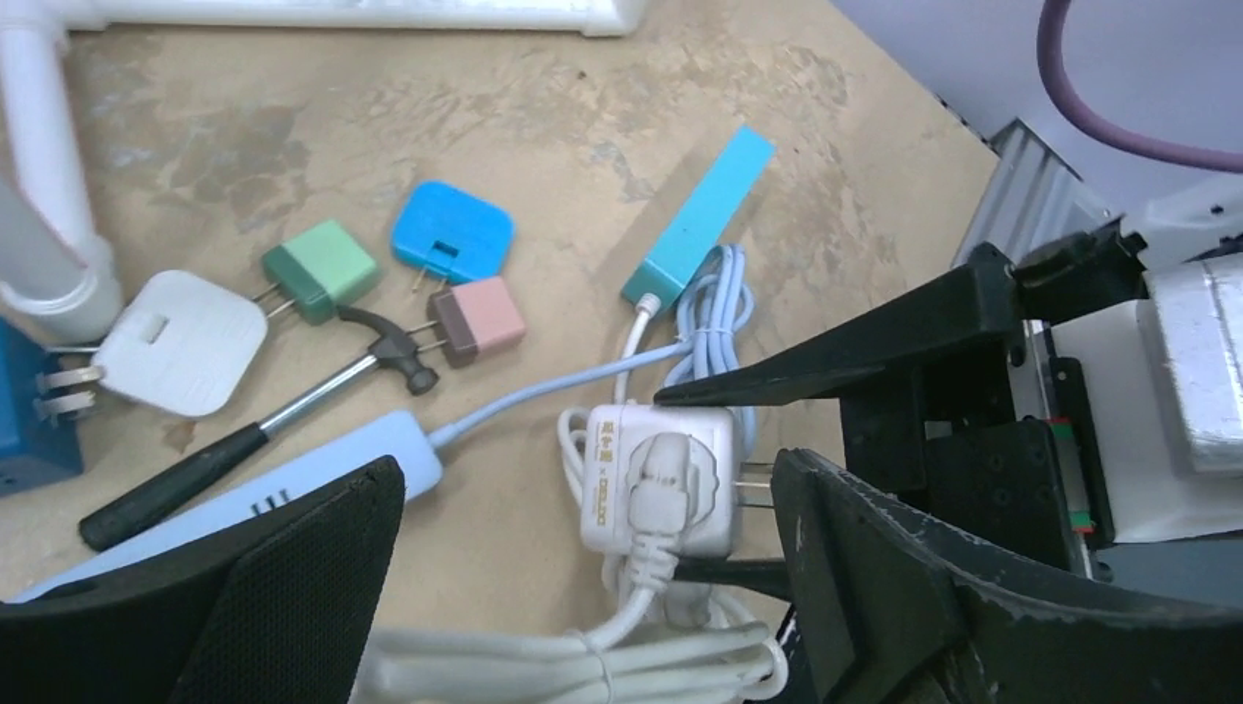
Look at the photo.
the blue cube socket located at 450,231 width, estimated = 0.065 m
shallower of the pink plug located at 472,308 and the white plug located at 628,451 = the white plug
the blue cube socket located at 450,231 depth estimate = 0.376 m
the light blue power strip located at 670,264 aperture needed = 0.031 m
